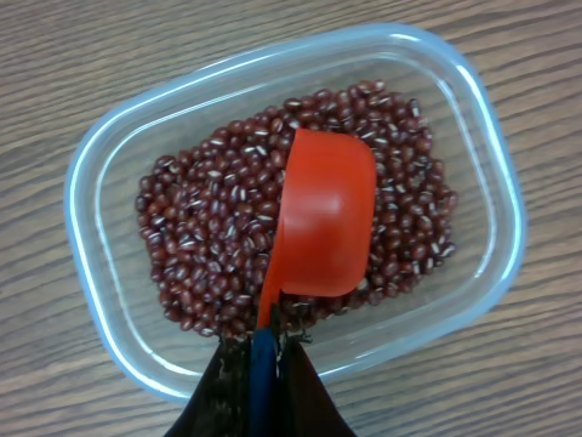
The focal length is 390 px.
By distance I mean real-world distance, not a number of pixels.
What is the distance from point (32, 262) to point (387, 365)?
0.652ft

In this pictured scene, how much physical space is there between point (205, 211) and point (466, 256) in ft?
0.464

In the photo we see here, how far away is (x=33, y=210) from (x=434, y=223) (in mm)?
205

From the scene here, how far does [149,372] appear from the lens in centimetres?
13.5

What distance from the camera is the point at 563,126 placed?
0.730ft

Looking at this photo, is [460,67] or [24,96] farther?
[24,96]

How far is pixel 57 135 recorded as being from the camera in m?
0.209

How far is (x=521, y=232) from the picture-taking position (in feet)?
0.470

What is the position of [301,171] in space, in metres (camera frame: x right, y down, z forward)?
(0.003, -0.014, 0.122)

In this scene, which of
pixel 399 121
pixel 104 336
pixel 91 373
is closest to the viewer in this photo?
pixel 104 336

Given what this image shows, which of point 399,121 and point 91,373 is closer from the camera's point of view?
point 399,121

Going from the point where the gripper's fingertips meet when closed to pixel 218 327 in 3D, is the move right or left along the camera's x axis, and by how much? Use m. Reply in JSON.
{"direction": "left", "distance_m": 0.027}

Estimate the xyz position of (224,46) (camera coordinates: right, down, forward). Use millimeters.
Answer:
(-37, -95, 215)

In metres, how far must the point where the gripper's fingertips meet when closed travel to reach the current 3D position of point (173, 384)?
0.059

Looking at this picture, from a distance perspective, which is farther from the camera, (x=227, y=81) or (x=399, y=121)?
(x=399, y=121)

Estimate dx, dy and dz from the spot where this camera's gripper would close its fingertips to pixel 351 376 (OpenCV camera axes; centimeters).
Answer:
(3.6, 5.0, 11.6)

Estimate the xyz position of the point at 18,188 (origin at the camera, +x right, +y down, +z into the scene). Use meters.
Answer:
(-0.149, -0.016, 0.206)

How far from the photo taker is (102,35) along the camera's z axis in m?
0.212

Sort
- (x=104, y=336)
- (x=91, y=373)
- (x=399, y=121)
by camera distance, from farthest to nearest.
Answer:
(x=91, y=373) > (x=399, y=121) > (x=104, y=336)

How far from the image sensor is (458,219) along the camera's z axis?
0.216 metres

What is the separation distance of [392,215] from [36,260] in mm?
185

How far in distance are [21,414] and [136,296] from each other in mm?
87

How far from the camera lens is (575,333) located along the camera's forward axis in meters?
0.218

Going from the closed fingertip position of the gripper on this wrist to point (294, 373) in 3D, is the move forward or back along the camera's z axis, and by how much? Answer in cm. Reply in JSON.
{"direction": "back", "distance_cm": 2.1}

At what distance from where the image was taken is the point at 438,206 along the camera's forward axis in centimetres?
17.3

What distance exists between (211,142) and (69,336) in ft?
0.433

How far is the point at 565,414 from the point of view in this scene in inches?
8.49
